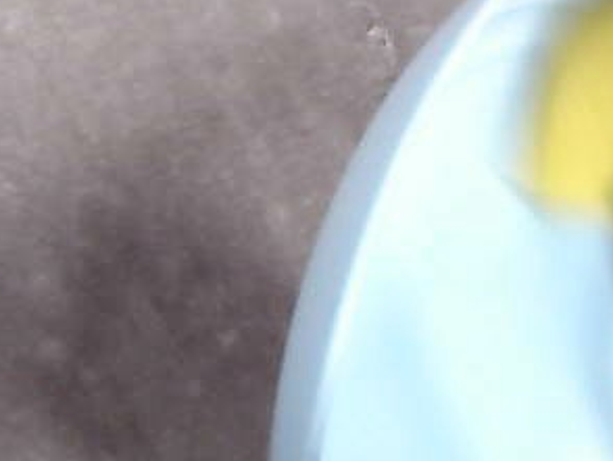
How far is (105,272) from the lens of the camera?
0.288 meters

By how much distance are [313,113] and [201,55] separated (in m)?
0.045

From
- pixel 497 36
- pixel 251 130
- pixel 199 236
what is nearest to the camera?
pixel 497 36

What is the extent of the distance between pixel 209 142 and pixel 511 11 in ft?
0.558

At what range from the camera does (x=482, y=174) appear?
0.170 meters

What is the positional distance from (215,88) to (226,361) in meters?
0.100

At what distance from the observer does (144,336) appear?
28.4 centimetres

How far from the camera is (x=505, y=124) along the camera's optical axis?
174 mm

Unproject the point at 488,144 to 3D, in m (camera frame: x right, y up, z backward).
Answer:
(0.032, 0.015, -0.171)

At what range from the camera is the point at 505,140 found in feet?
0.573

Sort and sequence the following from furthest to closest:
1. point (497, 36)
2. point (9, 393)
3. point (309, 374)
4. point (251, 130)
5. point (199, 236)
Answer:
point (251, 130) > point (199, 236) > point (9, 393) > point (497, 36) > point (309, 374)

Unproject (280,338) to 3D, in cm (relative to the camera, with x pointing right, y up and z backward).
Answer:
(-0.8, -3.5, -30.4)

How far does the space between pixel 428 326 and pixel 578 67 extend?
6.2 centimetres

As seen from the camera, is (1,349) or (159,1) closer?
(1,349)

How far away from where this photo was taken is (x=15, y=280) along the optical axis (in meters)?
0.275

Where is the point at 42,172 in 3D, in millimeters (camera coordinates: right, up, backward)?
(-82, 18, -294)

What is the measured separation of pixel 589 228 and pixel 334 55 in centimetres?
19.0

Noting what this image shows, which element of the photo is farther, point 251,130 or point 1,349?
point 251,130

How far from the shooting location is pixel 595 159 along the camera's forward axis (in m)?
0.190

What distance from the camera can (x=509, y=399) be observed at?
0.174 metres

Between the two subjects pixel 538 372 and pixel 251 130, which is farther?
pixel 251 130

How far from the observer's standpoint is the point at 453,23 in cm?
15.4

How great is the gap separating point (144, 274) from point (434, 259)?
0.494 feet
